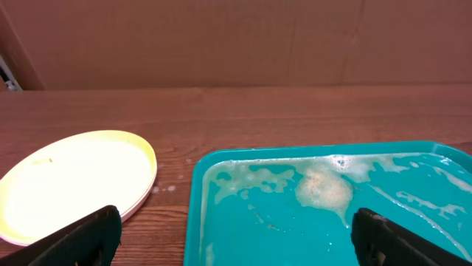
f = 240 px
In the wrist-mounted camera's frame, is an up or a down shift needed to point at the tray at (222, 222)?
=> down
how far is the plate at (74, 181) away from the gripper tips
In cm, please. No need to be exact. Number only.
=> 32
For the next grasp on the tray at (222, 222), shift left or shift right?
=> left
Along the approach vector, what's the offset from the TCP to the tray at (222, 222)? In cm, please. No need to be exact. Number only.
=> 13
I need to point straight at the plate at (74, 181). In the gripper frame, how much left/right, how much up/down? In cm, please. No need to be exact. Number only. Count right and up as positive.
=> [-22, -13]
